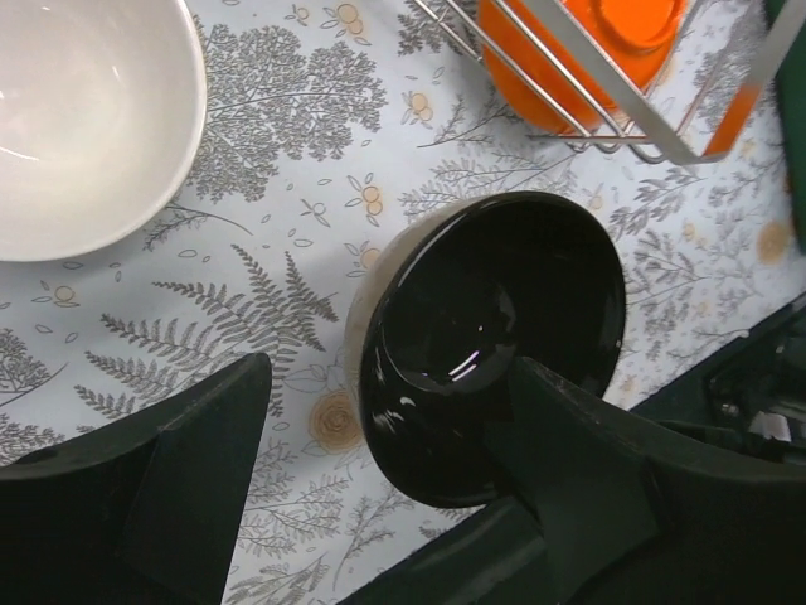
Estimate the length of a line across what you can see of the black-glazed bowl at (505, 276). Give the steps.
Physical span ~ 10.4 cm
Edges: (367, 444), (596, 221)
Apparent span = sqrt((596 - 367)**2 + (444 - 221)**2) = 320 px
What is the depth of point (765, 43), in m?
0.229
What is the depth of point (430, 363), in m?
0.206
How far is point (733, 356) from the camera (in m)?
0.429
